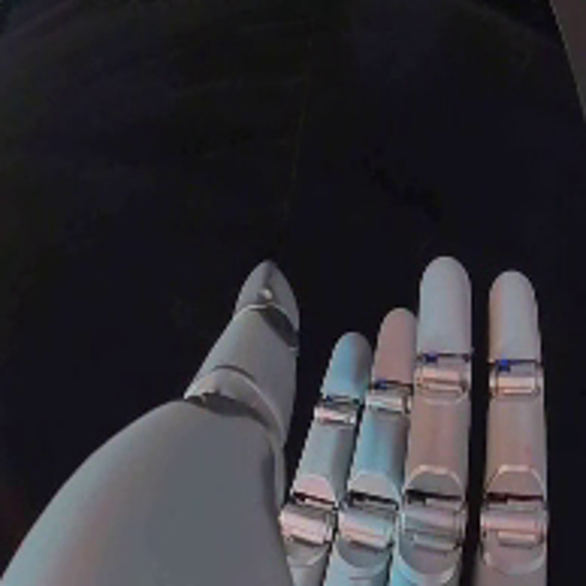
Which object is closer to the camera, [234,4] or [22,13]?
[234,4]

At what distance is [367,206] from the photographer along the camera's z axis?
551mm

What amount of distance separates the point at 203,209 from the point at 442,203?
1.081ft

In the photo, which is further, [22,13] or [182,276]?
[22,13]

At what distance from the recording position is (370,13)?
0.72 meters

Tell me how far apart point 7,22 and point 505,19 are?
158.7cm

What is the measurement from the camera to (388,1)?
2.378 ft

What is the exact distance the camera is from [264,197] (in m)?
0.59

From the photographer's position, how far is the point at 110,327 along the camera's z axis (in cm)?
56.4

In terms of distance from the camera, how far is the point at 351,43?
690 millimetres

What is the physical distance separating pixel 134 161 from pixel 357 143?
373 millimetres

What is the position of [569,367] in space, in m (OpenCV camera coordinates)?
(0.337, 0.051, 0.447)

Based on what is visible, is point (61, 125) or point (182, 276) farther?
point (61, 125)

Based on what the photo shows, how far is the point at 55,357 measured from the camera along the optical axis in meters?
0.57

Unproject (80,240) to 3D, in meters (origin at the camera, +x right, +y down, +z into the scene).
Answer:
(-0.355, -0.086, 0.650)

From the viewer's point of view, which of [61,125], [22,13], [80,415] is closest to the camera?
[80,415]

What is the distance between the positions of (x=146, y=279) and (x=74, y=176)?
0.30 m

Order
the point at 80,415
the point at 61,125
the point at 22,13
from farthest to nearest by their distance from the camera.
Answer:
the point at 22,13, the point at 61,125, the point at 80,415

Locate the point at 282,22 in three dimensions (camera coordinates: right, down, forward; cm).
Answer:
(-0.7, -41.4, 75.3)

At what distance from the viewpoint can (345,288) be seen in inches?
20.04

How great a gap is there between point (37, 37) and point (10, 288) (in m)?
0.79

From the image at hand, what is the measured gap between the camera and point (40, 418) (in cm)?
53.3

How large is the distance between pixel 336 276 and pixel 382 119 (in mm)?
225
